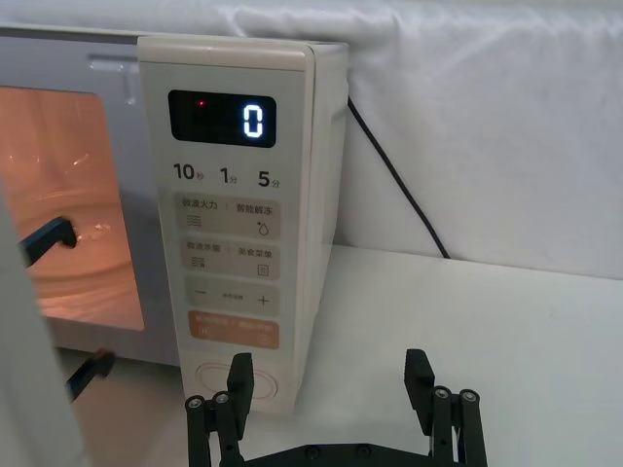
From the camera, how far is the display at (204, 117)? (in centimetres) approximately 18.3 centimetres
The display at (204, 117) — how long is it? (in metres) approximately 0.052 metres
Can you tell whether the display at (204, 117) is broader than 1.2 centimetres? yes
